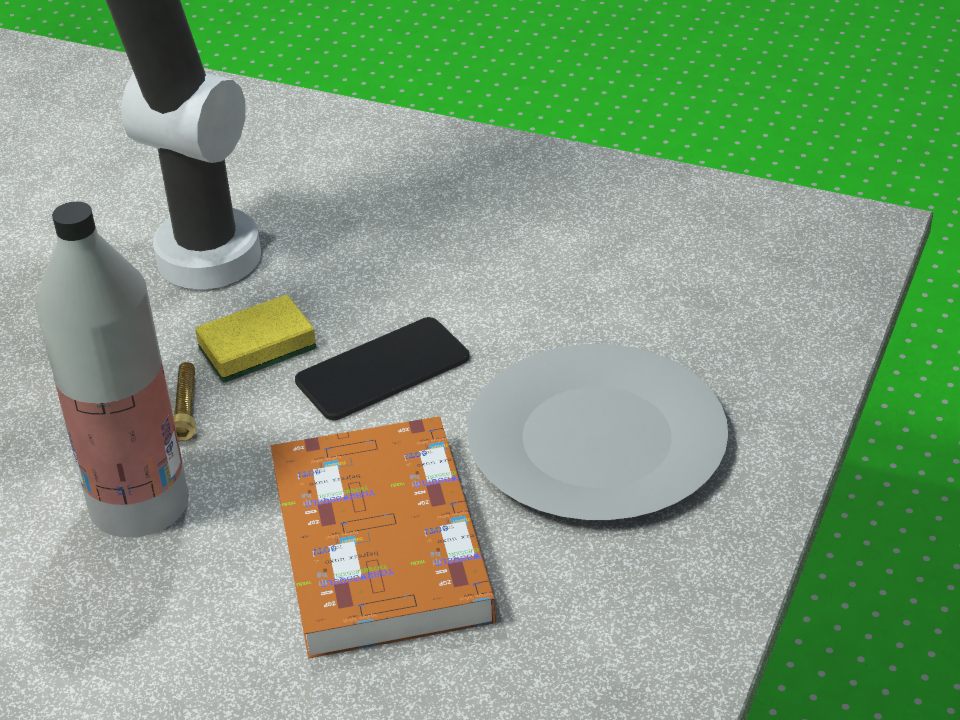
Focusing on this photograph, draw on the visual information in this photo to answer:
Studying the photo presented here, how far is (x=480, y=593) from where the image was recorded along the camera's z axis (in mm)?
1384

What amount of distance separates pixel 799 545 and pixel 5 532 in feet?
2.237

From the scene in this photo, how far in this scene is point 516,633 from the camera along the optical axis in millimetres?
1390

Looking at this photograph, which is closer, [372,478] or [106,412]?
[106,412]

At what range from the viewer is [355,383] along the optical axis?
1.620 m

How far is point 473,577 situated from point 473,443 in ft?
0.579

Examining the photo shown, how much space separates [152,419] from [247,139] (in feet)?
2.028

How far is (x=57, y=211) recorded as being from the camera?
1.323 m

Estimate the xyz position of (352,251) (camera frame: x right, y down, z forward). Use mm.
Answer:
(-132, -113, 1793)

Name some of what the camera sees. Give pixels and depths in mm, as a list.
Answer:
- sponge [255, 338]: 1647 mm
- phone [381, 368]: 1635 mm

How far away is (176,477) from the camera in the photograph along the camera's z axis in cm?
148.3

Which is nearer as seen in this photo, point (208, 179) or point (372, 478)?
point (372, 478)

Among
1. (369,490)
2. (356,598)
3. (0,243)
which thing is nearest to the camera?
(356,598)

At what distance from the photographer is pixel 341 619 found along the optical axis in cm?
136.8

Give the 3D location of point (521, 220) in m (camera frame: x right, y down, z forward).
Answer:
(0.044, -0.147, 1.824)

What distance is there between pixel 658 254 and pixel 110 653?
702mm

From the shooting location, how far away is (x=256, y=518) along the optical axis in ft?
4.922

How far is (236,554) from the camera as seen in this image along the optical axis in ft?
4.817
